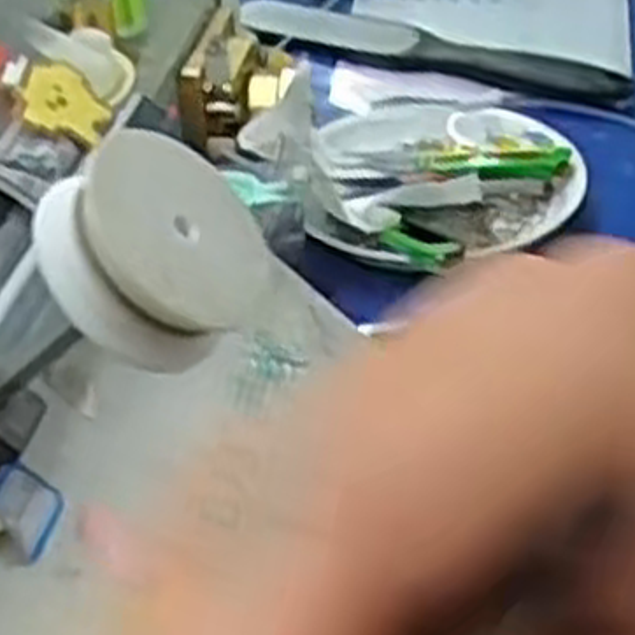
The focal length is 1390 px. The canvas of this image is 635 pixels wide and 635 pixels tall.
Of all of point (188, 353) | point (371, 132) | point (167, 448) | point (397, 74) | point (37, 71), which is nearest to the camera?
point (188, 353)

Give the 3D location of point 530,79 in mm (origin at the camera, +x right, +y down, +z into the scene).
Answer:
(109, -121, 717)

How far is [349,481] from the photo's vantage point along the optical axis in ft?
0.423

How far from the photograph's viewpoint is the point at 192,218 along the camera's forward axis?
30.3 cm

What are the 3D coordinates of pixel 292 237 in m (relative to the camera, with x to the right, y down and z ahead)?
(-0.010, -0.032, 0.573)

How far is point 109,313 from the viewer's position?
0.954ft

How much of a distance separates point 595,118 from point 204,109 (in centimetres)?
20.4

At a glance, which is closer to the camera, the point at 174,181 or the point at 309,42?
the point at 174,181

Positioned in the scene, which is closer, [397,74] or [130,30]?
[130,30]

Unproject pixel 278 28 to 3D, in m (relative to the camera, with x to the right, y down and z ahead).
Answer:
(-0.020, -0.154, 0.756)

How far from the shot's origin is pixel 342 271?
578mm

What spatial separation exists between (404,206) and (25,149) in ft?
0.683

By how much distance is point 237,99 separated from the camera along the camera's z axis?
1.921 feet

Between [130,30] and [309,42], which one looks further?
[309,42]

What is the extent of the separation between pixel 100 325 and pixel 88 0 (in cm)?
28.8

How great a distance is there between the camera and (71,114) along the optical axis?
1.468 ft

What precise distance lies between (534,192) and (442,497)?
0.490m

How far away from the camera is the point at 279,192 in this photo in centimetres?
52.1

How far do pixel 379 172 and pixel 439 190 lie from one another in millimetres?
38

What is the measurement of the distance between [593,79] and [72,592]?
44.5 centimetres

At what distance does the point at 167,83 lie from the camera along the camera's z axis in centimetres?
56.6

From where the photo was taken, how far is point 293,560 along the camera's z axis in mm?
127

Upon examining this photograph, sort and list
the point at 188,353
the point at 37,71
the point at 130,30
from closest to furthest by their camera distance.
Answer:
the point at 188,353 → the point at 37,71 → the point at 130,30
